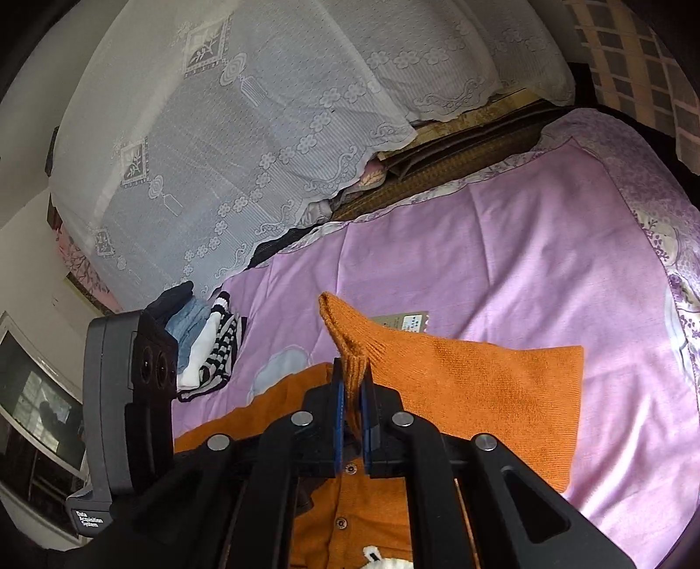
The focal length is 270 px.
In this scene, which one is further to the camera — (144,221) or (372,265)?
(144,221)

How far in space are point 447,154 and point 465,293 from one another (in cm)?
37.8

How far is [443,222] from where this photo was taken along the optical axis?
0.39m

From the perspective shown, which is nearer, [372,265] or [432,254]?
[432,254]

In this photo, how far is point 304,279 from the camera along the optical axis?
553mm

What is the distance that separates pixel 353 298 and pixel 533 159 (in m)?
0.40

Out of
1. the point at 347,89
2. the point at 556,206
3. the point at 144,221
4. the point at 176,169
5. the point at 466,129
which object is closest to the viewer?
the point at 556,206

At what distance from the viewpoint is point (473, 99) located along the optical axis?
401 mm

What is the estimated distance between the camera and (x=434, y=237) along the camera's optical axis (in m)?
0.39

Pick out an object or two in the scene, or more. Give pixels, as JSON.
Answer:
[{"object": "white lace cover", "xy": [228, 145]}]

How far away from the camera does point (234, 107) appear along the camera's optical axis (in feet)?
1.60

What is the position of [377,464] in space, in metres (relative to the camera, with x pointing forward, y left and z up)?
(0.067, -0.007, -0.048)

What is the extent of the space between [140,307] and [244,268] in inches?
26.89

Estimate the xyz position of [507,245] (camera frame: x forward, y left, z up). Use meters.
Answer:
(0.306, -0.203, 0.070)

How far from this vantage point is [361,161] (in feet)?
1.79

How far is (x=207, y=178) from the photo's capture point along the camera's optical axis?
0.63 m

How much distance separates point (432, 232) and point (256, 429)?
1.320 ft

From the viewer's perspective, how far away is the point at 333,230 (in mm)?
592
